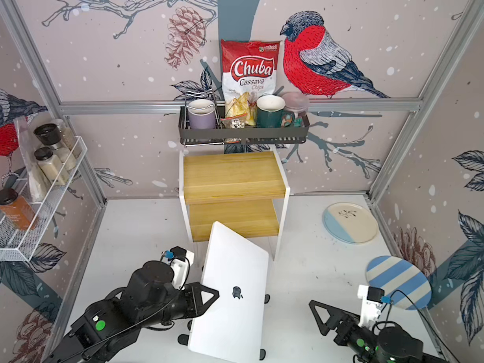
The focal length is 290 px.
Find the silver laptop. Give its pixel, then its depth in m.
(232, 327), 0.682 m
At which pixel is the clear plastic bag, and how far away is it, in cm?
(25, 126), 74.4 cm
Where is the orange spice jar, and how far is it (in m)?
(15, 208), 0.668 m
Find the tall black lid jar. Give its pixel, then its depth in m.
(49, 135), 0.789 m
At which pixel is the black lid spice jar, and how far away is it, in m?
(49, 163), 0.773 m
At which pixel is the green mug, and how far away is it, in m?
(270, 112), 0.822 m
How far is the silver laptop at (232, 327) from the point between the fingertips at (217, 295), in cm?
9.7
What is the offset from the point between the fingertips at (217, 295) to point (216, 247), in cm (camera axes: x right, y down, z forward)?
-0.3, -10.5, 3.1
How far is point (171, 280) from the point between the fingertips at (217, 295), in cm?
19.4
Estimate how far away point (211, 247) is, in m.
0.685
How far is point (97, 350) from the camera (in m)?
0.427
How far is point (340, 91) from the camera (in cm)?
95.1
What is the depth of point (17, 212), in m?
0.677
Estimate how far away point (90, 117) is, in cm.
100.9
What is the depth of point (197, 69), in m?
0.893
